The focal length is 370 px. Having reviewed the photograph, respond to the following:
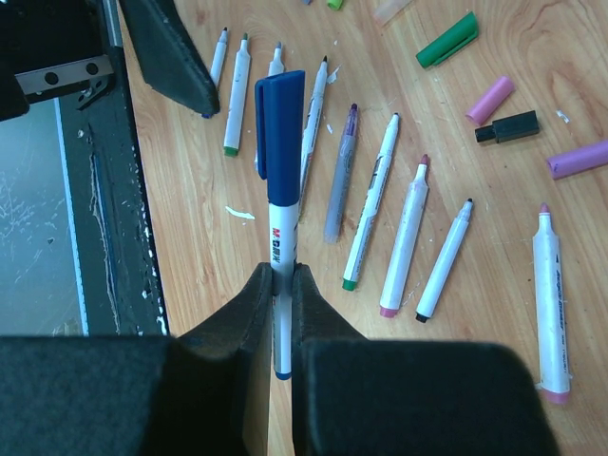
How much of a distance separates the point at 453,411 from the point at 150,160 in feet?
1.332

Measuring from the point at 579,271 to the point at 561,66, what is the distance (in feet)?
0.401

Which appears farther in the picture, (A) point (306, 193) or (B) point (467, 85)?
(A) point (306, 193)

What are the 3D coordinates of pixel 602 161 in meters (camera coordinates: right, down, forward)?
(0.167, -0.035, 0.202)

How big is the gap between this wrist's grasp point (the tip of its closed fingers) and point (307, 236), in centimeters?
14.5

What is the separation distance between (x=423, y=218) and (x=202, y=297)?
207 mm

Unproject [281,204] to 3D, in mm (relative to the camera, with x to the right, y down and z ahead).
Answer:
(-6, -7, 120)

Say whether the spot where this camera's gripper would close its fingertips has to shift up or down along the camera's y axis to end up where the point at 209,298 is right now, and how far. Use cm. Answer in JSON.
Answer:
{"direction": "down", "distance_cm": 4.7}

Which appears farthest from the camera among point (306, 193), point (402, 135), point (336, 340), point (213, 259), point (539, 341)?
point (213, 259)

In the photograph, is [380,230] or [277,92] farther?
[380,230]

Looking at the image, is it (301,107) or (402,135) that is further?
(402,135)

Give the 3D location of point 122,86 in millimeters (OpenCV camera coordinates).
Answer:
(-206, -159, 422)

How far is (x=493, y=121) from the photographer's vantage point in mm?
224

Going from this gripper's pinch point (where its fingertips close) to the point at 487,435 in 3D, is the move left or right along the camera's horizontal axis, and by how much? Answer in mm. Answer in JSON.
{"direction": "right", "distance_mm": 21}

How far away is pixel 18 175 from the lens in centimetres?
51.5

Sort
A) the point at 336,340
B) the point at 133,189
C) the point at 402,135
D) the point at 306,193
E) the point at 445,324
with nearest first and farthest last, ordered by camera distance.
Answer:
the point at 336,340
the point at 445,324
the point at 402,135
the point at 306,193
the point at 133,189

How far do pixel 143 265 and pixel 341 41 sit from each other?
0.285 m

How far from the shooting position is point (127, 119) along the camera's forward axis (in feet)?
1.353

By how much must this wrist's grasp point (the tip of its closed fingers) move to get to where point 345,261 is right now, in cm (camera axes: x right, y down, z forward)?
(3.9, 0.7, 12.7)

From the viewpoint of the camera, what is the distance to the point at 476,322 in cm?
23.1

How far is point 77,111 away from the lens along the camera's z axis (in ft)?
1.492

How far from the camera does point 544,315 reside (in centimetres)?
20.7

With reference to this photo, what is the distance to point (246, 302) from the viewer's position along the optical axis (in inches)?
4.01

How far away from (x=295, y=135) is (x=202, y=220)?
0.838ft

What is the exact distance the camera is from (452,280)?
240 millimetres

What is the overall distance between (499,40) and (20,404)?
290 millimetres

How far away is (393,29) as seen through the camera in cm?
27.2
